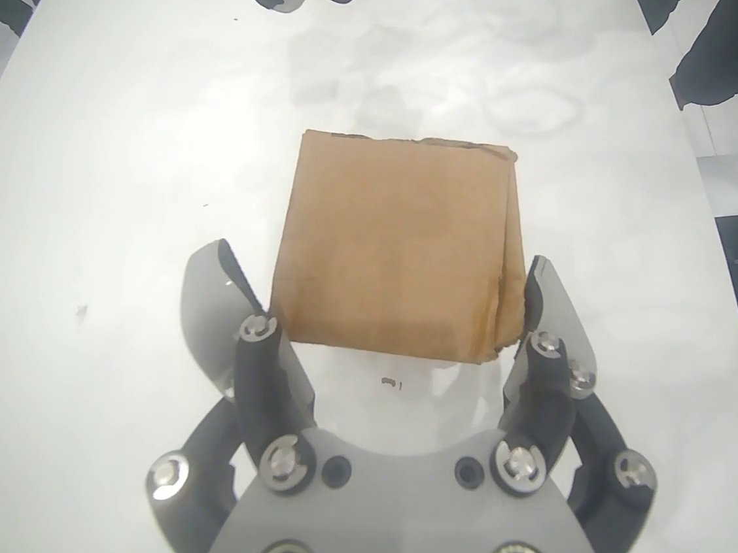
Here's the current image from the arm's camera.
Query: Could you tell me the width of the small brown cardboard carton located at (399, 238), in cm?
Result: Something like 8.5 centimeters.
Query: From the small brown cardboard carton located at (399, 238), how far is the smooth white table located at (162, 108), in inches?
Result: About 9.9 inches.
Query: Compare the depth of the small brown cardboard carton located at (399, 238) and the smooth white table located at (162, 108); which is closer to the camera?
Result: The small brown cardboard carton is closest.
